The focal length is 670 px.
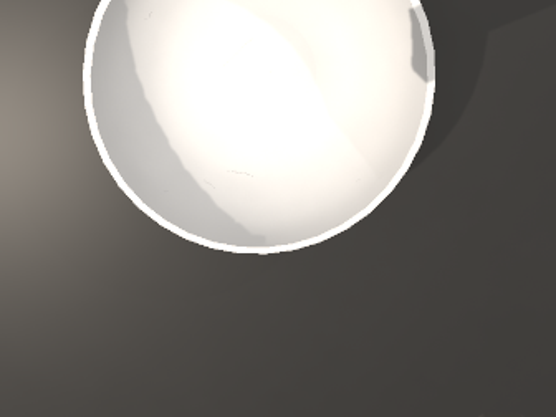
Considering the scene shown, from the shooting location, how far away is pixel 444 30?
0.30m

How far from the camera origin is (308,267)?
341 millimetres

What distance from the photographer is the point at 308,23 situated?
29.5 cm

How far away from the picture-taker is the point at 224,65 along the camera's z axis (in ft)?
0.98

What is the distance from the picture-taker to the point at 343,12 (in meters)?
0.29

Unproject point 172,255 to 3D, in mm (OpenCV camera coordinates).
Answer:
(-53, 24, 334)

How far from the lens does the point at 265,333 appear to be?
353mm

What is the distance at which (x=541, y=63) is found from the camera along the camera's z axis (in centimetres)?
31.2

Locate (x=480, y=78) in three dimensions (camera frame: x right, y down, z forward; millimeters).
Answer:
(91, -58, 313)

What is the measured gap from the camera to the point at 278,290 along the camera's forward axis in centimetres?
34.5
